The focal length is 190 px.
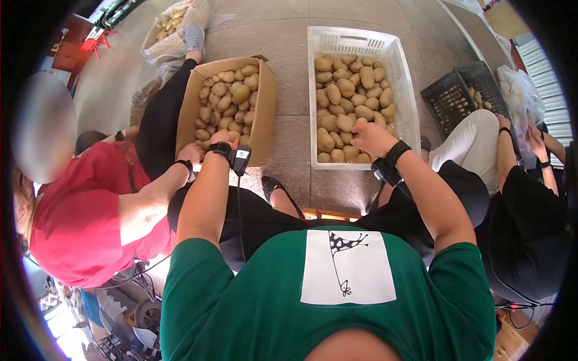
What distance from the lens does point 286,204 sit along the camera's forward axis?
25.18 inches

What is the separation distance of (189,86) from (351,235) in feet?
2.397

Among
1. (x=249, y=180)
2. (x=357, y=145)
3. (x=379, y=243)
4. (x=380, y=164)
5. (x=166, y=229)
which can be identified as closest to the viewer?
(x=379, y=243)

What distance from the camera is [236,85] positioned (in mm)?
568

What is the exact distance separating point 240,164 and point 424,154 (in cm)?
77.0

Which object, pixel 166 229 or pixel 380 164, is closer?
pixel 380 164

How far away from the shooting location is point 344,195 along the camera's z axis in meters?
0.718

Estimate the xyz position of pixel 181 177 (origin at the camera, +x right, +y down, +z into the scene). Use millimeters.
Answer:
(-324, -30, 458)

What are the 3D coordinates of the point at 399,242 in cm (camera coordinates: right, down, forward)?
(17.3, 9.0, 26.3)

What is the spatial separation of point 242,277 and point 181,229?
159 millimetres

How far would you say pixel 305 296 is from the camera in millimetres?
193

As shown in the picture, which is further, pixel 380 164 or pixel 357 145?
pixel 357 145

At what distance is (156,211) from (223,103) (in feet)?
1.500

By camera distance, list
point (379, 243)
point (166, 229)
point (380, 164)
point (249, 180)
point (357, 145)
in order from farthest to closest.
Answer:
1. point (249, 180)
2. point (166, 229)
3. point (357, 145)
4. point (380, 164)
5. point (379, 243)

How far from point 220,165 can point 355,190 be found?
532 mm

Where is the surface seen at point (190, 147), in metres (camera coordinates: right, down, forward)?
(-0.355, -0.139, 0.546)

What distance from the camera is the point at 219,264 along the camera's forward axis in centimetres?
23.4

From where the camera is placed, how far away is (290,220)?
0.436 m

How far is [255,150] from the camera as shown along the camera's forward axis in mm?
606

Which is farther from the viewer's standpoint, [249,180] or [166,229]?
[249,180]

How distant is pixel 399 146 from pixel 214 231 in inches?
15.25

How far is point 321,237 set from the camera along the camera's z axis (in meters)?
0.283

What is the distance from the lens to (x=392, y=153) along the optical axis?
320 millimetres
